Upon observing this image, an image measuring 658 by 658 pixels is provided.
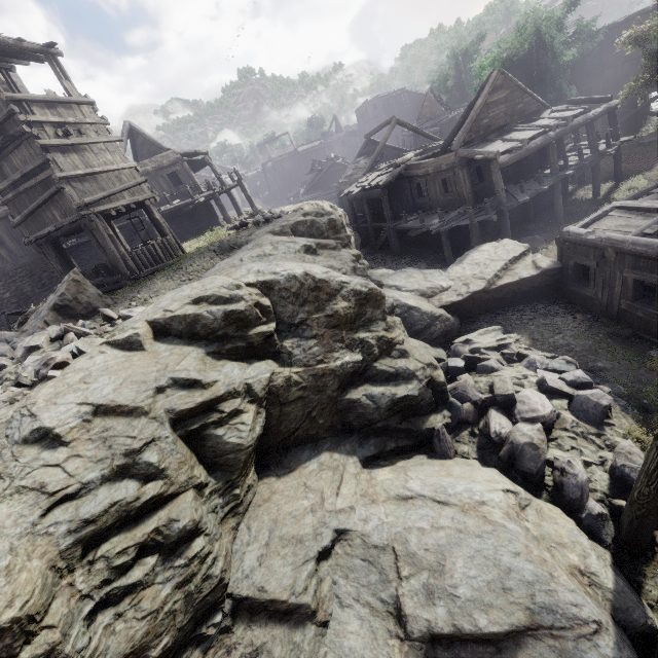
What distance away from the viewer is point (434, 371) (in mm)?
9430

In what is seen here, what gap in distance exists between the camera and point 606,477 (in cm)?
729

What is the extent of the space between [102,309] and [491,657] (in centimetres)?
1029

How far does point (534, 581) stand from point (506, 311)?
37.0 ft

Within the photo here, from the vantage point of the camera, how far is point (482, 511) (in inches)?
255

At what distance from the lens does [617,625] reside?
4945 millimetres

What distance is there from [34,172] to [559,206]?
2545 centimetres

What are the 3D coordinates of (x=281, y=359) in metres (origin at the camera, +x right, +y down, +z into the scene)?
(-1.16, 0.73, 7.95)

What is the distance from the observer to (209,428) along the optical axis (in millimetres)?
6176

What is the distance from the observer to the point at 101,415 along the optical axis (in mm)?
5355

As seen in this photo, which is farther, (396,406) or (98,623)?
(396,406)

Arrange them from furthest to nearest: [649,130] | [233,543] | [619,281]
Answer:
[649,130] > [619,281] > [233,543]

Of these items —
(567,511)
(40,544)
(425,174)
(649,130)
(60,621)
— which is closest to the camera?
(60,621)

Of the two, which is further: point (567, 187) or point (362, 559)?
point (567, 187)

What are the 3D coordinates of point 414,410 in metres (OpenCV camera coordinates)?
(2.37, 2.26, 9.08)

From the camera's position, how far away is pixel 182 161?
894 inches

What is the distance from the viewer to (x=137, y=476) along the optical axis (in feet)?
16.6

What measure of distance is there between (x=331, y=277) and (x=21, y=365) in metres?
6.92

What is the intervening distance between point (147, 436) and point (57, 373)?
7.19ft

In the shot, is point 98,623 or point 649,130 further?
point 649,130

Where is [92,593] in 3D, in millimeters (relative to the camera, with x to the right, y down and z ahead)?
(-3101, 3464, 4305)

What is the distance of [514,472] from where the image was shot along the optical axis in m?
7.62

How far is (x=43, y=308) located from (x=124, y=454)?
708cm
